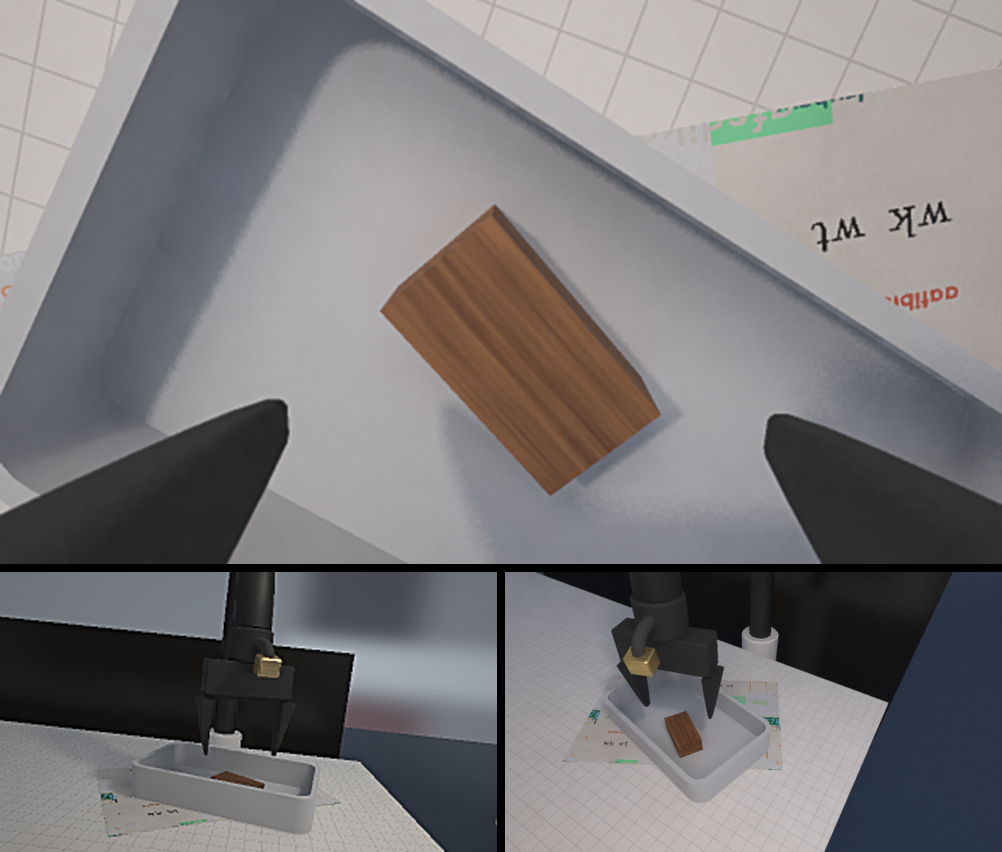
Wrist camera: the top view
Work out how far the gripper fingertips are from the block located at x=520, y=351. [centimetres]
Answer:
3.9 centimetres
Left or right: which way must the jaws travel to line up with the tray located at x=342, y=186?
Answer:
left
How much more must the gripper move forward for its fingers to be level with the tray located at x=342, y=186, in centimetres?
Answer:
6.7 centimetres
